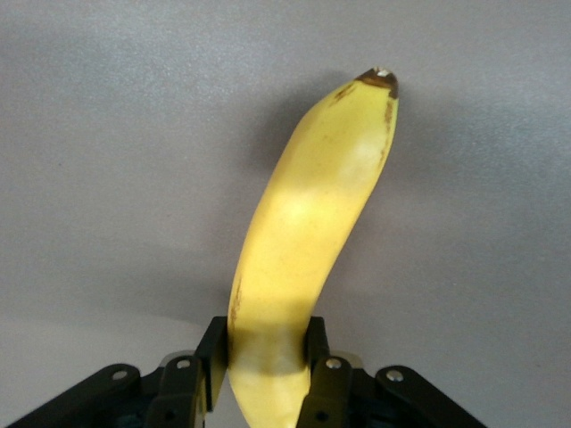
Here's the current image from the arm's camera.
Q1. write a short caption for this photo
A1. a banana held between two gripper fingers over a plain grey surface.

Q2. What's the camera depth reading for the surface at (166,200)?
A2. Roughly 161 millimetres

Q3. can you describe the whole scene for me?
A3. a single yellow banana with a brown tip sits between the two black fingers of a gripper at the bottom of the view. behind it is a plain grey surface with soft shadows, and nothing else is around.

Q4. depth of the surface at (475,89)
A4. Roughly 138 millimetres

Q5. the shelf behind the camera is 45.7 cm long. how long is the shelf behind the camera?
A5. 45.7 cm

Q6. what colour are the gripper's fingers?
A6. the gripper's fingers are black.

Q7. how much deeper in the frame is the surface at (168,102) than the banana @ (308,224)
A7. Roughly 24 millimetres

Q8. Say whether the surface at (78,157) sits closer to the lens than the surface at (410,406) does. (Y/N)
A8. N

